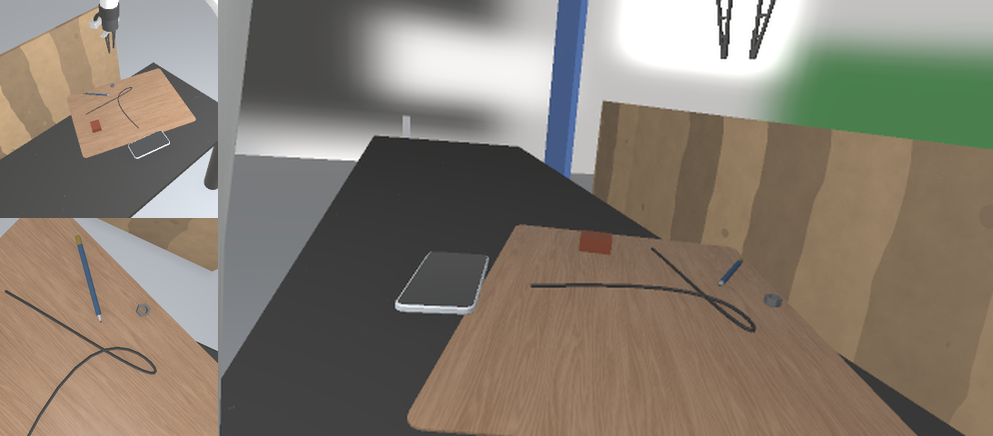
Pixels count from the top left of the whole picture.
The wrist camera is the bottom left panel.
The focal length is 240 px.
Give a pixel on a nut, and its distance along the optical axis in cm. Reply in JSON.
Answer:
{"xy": [146, 307], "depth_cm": 38.5}

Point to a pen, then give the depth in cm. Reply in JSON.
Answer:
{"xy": [88, 276], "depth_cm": 37.9}

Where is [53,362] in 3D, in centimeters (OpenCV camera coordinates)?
(-9.1, 5.7, 38.7)

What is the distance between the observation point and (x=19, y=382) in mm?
385

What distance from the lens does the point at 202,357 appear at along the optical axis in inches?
15.68

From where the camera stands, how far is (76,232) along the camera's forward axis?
0.385 meters

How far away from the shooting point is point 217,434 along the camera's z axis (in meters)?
0.402

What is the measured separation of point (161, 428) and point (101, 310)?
0.703ft

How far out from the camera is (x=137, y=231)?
37.95 inches

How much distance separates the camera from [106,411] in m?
0.393

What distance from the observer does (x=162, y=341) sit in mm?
395

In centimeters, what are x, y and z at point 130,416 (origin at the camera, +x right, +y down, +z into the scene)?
(3.4, 14.5, 39.5)

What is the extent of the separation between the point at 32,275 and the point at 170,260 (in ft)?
2.516

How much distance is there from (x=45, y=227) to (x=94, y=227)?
2.209 ft

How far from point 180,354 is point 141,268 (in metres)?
0.686

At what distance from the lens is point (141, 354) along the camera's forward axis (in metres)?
0.390
